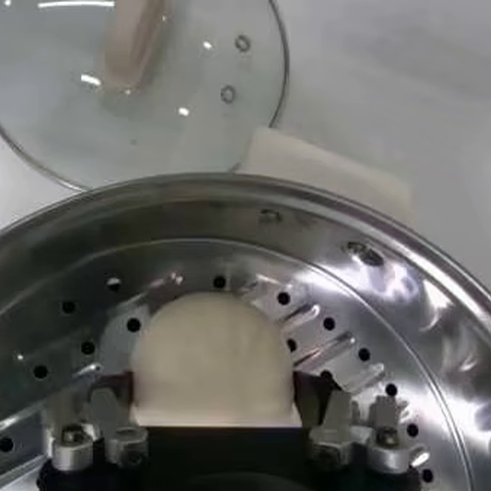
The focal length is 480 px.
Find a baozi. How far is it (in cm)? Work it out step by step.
Location: (211, 363)
Endpoints: (131, 359), (292, 359)
Size in pixels = 292 − 131 = 161 px
Actual size ≈ 7.8 cm
Distance = focal length × actual size / size in pixels = 480 × 7.8 / 161 = 23.3 cm
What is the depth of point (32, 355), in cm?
24.4
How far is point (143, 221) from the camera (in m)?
0.24
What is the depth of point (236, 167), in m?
0.41
